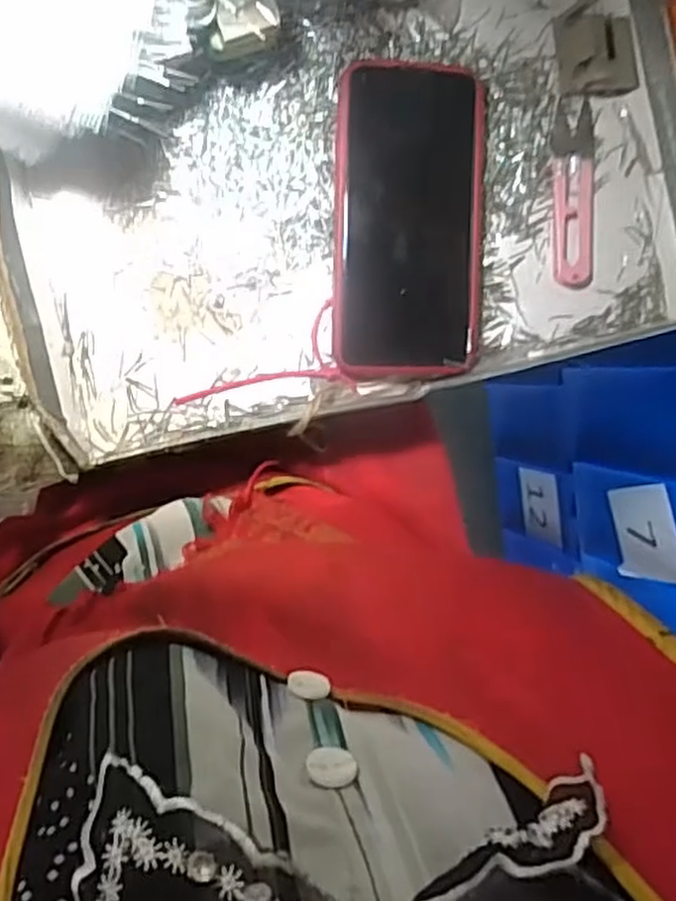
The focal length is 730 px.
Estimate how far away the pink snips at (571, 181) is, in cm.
40.6
